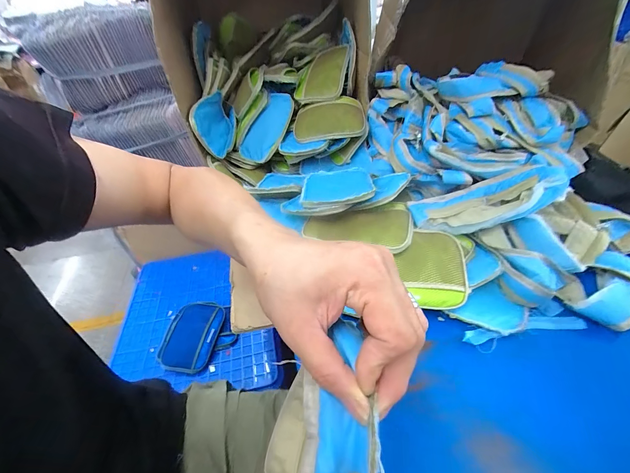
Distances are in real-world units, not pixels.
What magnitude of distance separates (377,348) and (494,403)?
1.125 ft

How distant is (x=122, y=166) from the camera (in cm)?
30.7

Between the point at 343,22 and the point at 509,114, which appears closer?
the point at 509,114

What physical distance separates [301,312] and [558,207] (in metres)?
0.67

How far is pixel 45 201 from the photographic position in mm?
233

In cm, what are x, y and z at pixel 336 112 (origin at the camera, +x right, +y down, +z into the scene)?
(5.5, -31.3, 73.3)

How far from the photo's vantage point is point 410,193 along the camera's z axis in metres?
0.63

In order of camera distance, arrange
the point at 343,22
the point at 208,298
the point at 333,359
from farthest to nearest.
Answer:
the point at 208,298 → the point at 343,22 → the point at 333,359

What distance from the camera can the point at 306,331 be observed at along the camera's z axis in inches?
6.87

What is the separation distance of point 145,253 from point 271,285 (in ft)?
3.62

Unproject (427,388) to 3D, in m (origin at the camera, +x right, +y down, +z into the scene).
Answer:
(0.151, 0.205, 0.391)

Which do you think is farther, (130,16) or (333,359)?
(130,16)

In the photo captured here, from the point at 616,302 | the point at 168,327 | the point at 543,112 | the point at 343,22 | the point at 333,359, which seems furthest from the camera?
the point at 168,327

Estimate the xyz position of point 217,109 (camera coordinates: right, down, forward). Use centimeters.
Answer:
(-27.1, -35.0, 80.3)

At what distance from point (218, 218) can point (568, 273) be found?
0.56 m

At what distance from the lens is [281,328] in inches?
7.17

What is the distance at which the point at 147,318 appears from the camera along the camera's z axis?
35.75 inches

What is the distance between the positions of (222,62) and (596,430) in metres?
1.04

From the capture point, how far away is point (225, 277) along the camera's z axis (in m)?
1.00

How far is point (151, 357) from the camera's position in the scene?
80.0cm

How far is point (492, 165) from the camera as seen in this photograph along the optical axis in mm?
561

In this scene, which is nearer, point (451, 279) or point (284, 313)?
point (284, 313)

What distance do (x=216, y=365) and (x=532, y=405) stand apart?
0.69 meters
